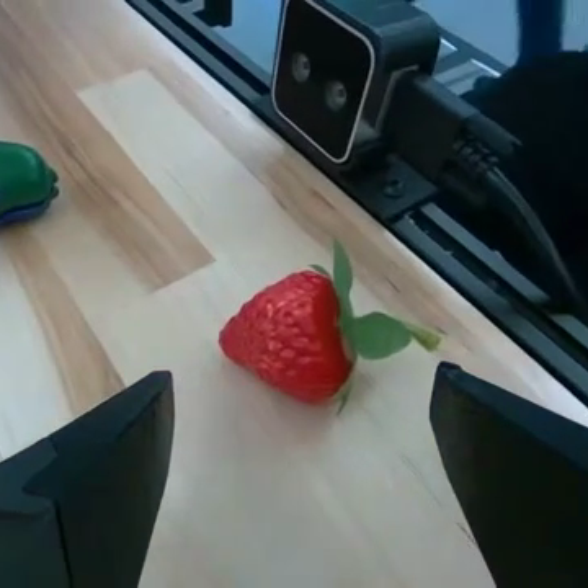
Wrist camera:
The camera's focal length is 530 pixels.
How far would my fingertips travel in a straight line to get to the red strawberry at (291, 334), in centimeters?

2.2

